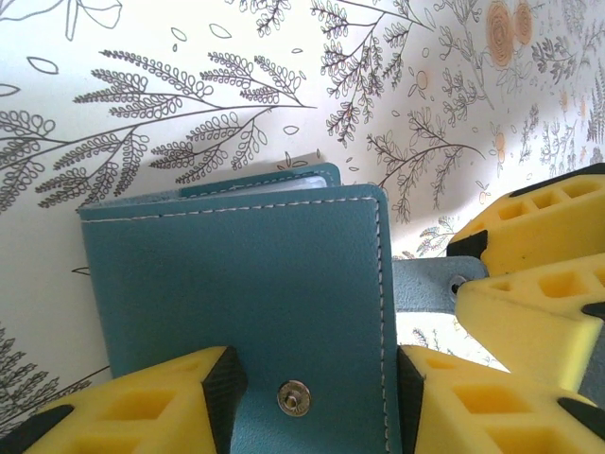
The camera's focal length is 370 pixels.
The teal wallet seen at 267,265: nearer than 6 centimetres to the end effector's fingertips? yes
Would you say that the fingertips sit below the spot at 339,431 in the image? no
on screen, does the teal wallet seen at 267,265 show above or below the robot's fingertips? above
